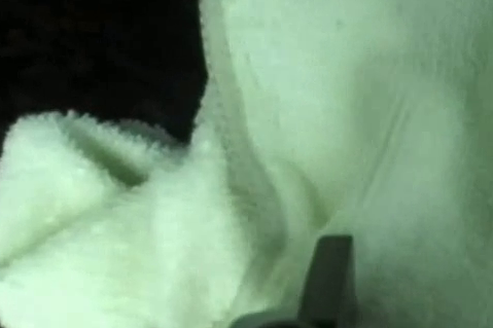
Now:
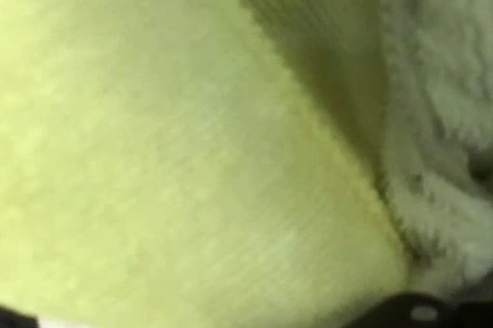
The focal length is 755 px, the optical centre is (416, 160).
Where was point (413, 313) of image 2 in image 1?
on the gripper
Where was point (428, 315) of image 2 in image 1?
on the gripper
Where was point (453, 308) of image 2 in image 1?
on the gripper
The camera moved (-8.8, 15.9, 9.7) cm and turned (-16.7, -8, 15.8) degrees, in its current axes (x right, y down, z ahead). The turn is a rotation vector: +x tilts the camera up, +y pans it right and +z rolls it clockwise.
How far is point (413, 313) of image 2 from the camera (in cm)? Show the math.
Match in image 1: it moves with the camera, so can't triangulate
Depth ≈ 12.0 cm
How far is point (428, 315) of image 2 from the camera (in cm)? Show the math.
Match in image 1: it moves with the camera, so can't triangulate
Depth ≈ 12.0 cm
